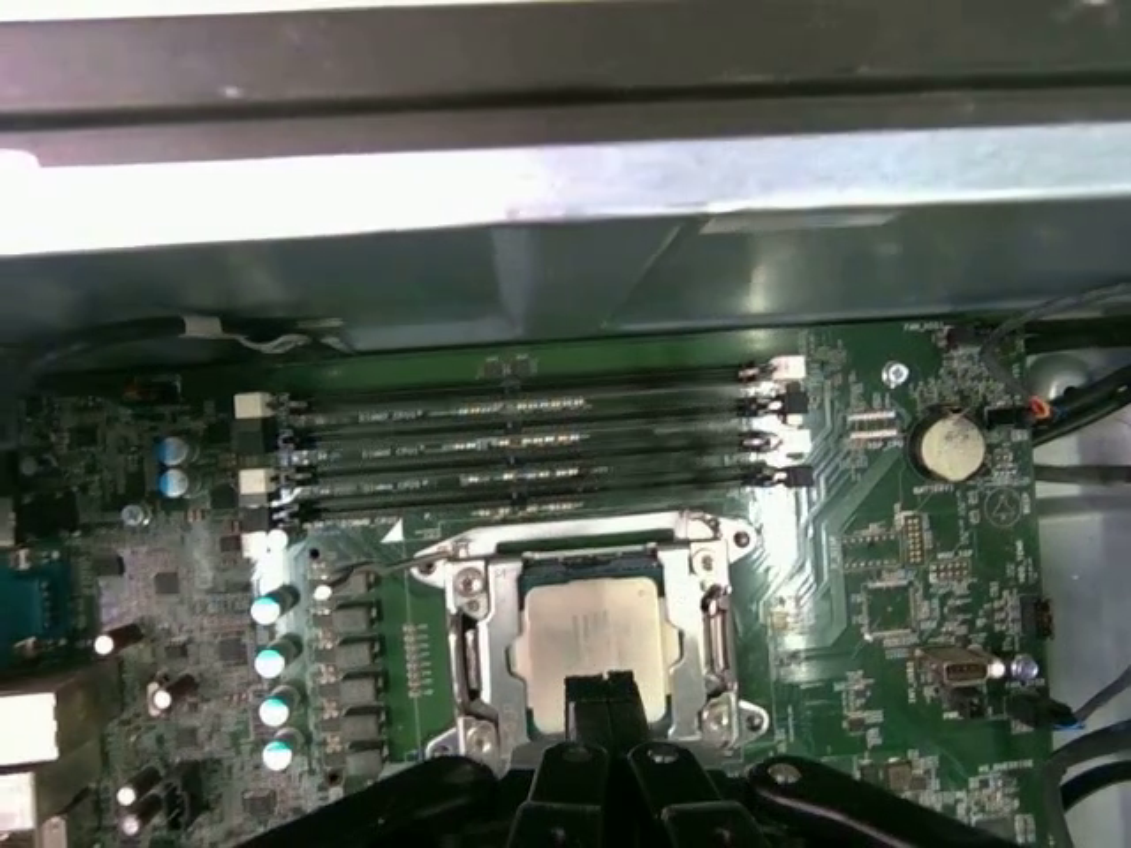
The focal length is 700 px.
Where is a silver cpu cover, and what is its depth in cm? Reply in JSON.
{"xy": [716, 622], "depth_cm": 20.6}
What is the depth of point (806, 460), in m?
0.21
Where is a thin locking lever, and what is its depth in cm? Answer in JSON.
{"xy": [550, 536], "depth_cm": 20.6}
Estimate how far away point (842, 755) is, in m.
0.21
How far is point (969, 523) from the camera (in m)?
0.22
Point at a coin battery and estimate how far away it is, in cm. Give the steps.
Location: (948, 440)
Edge pixels: (919, 419), (974, 474)
Span in the image = √((974 - 919)² + (474 - 419)²) = 78 px
True span ≈ 2.3 cm
Distance = focal length × true span / span in the image = 700 × 2.3 / 78 = 20.6 cm
